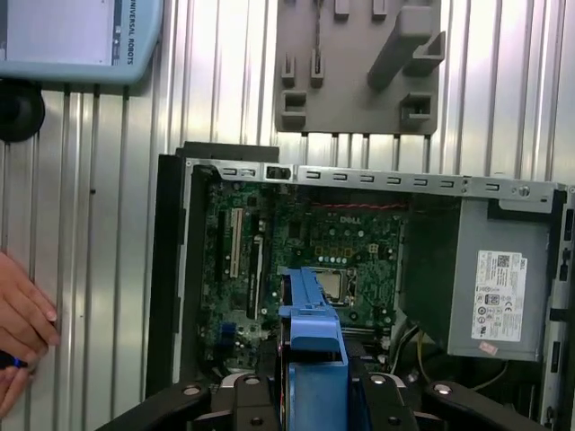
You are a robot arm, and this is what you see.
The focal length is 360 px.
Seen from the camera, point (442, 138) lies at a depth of 46.0 centimetres.
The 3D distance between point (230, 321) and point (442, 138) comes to 36.3 centimetres.
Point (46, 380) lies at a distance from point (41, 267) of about 15.7 centimetres.
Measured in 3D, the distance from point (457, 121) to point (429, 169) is 7.1 centimetres.
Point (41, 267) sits 48.1 centimetres from the camera.
